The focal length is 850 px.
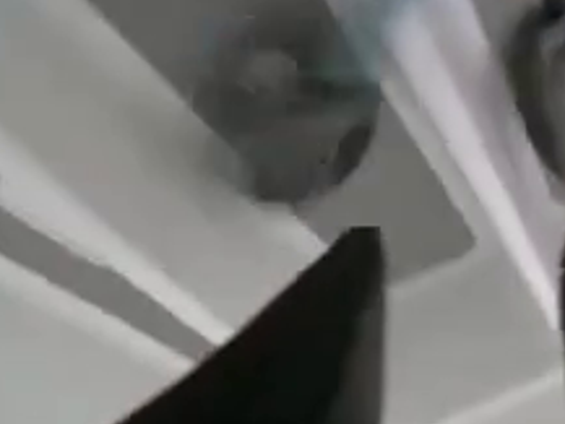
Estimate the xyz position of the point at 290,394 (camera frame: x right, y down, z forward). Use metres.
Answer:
(0.001, 0.014, 0.066)

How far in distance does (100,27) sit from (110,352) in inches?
3.78

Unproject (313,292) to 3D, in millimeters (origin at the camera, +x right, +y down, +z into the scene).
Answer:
(3, 8, 86)

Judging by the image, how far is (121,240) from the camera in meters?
0.183

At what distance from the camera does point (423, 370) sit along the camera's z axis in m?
0.241

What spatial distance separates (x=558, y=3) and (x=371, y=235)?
0.082 meters

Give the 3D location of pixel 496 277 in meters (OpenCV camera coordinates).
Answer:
(0.059, 0.018, 0.231)

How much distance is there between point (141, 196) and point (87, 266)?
0.024 meters

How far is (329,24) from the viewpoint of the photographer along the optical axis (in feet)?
0.508

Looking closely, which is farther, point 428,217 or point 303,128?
point 428,217

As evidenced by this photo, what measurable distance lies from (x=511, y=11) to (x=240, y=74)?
2.18 inches

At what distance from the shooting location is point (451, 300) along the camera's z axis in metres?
0.238

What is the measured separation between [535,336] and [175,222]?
10.5 cm

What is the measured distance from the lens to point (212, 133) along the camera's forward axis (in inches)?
6.89

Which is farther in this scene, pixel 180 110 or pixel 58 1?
pixel 180 110

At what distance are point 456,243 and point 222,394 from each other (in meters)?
0.172

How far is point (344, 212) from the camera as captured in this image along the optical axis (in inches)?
8.26

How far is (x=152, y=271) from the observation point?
19.2 cm

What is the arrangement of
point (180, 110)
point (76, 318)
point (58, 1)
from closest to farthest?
point (58, 1), point (180, 110), point (76, 318)

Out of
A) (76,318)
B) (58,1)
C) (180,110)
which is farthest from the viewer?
(76,318)

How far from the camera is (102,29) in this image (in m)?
0.148

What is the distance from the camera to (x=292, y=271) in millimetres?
218
